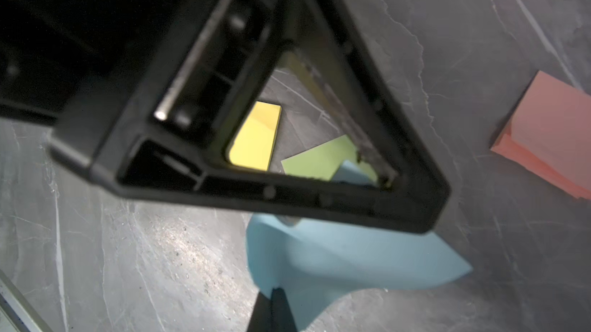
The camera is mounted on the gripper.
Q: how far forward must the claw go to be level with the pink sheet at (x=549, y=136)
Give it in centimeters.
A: Roughly 11.8 cm.
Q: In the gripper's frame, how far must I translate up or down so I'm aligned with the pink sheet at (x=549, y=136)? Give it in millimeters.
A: Up: 22 mm.
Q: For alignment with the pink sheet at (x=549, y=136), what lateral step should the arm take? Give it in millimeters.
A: Right: 222 mm.
